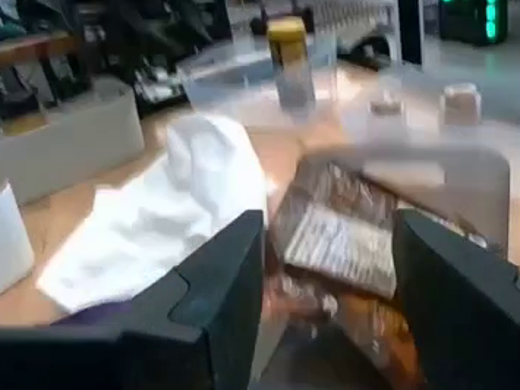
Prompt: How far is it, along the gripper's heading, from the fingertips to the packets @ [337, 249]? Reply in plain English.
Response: About 141 mm.

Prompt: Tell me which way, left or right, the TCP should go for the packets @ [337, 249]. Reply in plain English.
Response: My answer: right.

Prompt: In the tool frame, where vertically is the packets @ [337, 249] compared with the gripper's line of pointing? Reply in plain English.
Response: About 92 mm down.

